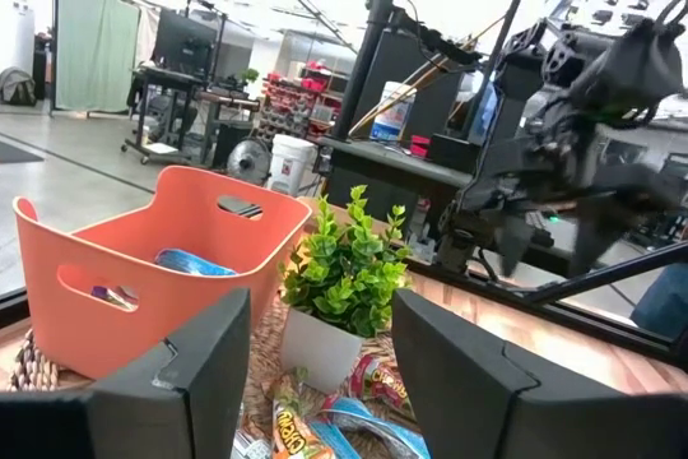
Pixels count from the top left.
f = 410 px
TCP approach offset of the plant at (x=340, y=286): 18.6 centimeters.
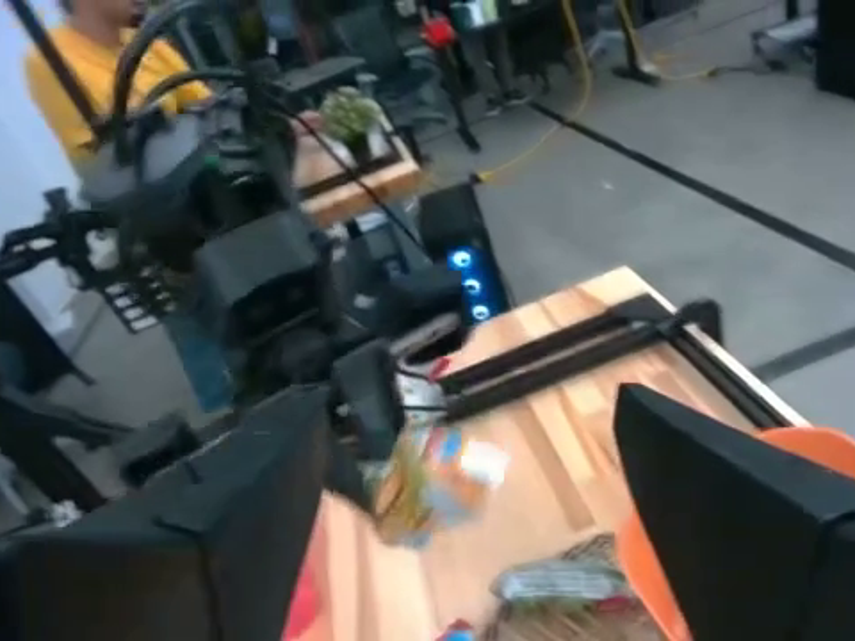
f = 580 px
TCP approach offset of the orange bin at (x=827, y=446): 24.4 centimeters.
